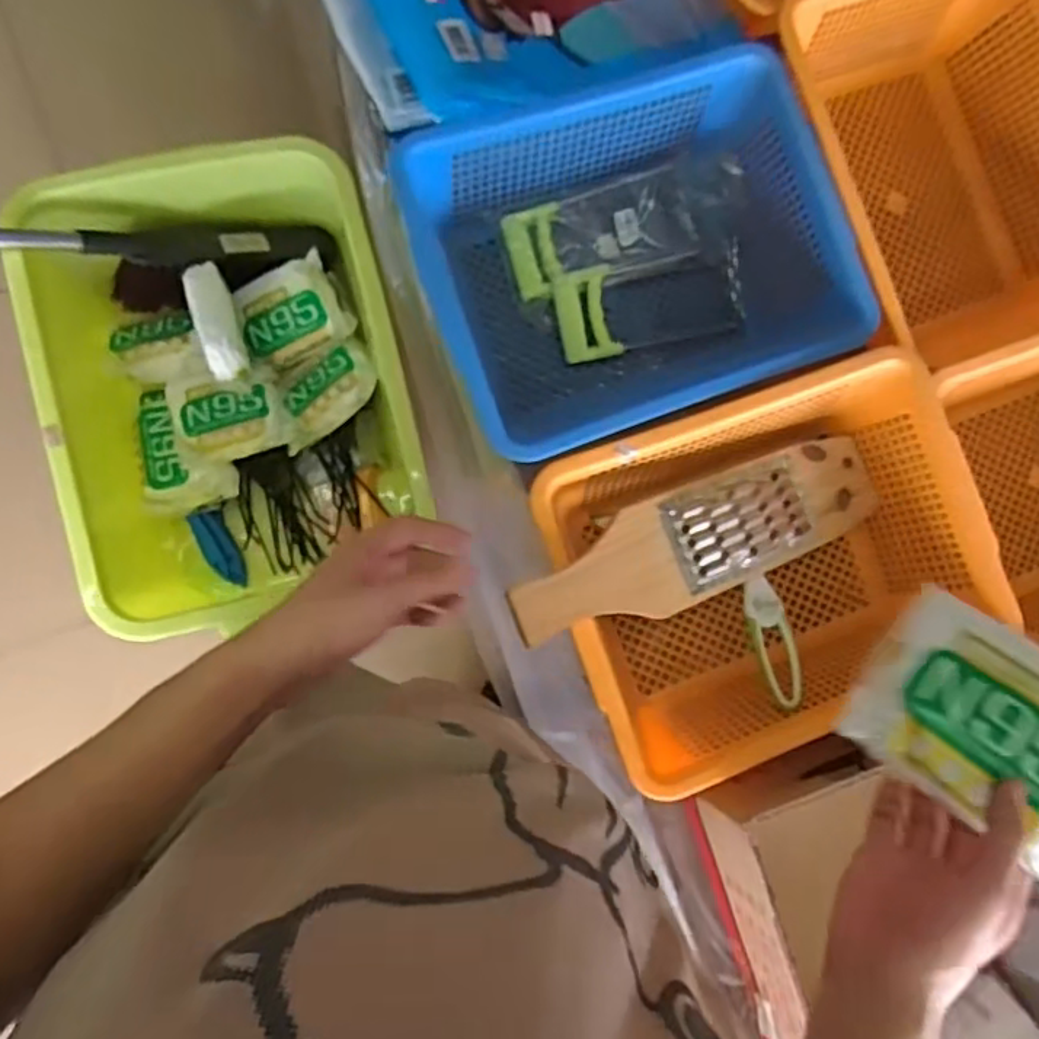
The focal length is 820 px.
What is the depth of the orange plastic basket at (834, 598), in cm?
73.9
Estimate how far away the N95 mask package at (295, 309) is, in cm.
100.0
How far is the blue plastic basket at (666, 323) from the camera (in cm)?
75.2
